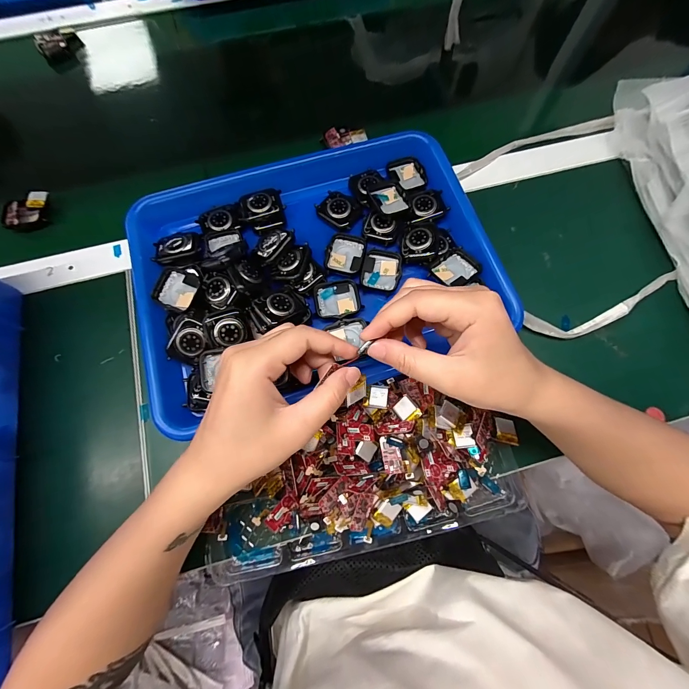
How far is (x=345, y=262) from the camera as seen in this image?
0.321 meters

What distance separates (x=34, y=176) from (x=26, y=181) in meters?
0.032

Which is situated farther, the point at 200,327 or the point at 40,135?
the point at 40,135

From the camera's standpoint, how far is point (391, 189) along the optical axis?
33.5 centimetres

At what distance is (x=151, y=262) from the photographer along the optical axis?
0.306 meters

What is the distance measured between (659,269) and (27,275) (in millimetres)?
658

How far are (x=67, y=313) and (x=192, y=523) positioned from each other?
307 millimetres

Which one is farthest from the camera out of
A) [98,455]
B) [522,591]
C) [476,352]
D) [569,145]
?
[569,145]

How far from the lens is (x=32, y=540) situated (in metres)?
0.280

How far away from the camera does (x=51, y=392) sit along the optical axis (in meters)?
0.326

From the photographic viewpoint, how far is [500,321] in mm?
189

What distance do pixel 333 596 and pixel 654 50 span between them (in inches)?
56.73

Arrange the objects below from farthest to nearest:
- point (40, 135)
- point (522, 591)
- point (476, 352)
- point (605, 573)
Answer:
point (40, 135) → point (605, 573) → point (522, 591) → point (476, 352)

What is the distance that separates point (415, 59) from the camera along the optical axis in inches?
26.51

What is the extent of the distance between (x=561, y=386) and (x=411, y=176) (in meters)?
0.265

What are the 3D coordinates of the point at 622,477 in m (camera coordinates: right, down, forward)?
(0.216, 0.104, 0.248)

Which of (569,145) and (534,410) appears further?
(569,145)

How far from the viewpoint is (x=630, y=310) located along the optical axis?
0.309m

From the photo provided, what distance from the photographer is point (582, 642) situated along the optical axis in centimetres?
19.8

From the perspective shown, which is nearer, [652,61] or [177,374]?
[177,374]

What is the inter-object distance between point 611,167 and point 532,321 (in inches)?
9.46

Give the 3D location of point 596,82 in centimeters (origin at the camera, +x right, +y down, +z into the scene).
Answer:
(76.6, -79.6, 97.2)

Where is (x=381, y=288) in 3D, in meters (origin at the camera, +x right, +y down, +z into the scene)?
(0.035, -0.054, 0.309)
